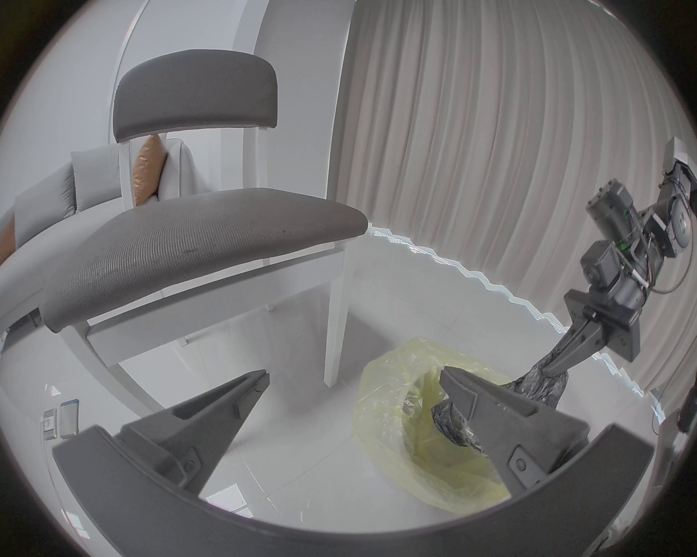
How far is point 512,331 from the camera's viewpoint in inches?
28.38

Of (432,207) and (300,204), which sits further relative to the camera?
(432,207)

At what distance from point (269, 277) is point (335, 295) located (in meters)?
0.133

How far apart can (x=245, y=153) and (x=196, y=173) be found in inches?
10.49

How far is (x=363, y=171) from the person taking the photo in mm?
1594

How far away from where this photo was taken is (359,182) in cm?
166.3

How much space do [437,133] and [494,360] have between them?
1.446m

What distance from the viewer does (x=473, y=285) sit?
106.9 centimetres

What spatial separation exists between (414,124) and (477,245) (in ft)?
3.346

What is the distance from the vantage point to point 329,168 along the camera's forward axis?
1.883 metres

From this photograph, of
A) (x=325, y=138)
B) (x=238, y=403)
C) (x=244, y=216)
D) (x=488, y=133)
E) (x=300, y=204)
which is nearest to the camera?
(x=238, y=403)

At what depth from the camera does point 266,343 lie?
1.814 ft

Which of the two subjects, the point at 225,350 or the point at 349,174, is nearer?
the point at 225,350

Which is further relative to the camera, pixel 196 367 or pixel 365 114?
pixel 365 114

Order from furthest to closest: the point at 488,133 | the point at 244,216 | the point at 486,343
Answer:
the point at 488,133 → the point at 486,343 → the point at 244,216

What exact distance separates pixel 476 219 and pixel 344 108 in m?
1.653

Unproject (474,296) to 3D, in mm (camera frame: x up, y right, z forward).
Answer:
(-100, 715, 952)

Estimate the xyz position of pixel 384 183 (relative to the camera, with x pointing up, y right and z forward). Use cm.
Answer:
(81.1, 29.7, 147.0)

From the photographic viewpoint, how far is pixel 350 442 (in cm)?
34.3

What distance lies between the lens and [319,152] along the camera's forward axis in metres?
1.723

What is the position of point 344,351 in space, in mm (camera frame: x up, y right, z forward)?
(-231, -15, 576)

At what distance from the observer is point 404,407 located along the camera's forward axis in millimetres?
220

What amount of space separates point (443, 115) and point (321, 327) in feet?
5.118
